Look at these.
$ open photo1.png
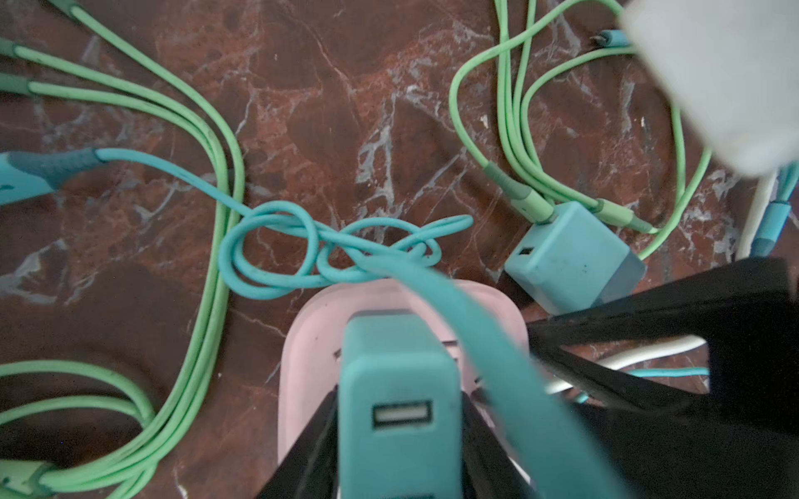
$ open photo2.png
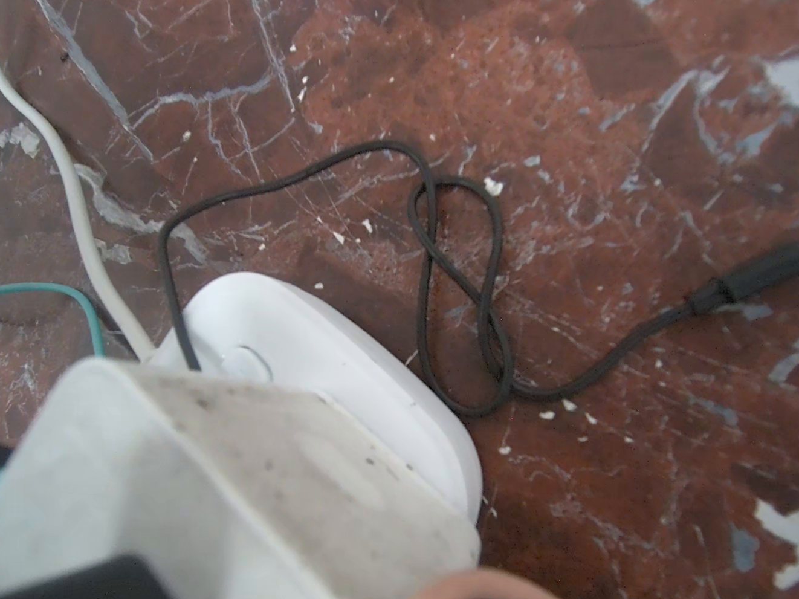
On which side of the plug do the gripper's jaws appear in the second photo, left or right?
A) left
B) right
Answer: A
